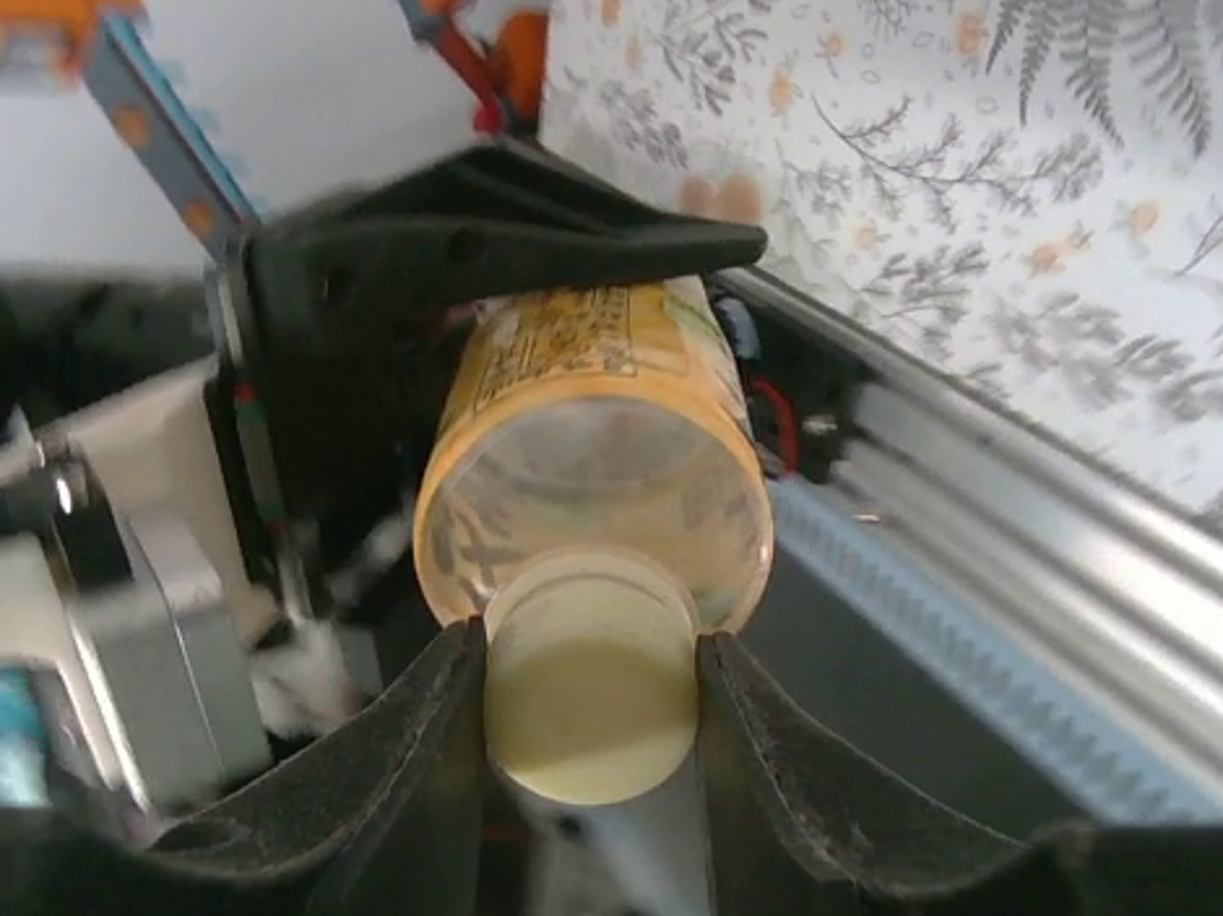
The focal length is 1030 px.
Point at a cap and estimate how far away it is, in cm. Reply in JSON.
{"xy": [591, 696], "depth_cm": 13.8}
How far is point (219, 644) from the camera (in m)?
0.168
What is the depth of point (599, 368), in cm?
17.5
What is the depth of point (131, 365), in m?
0.236
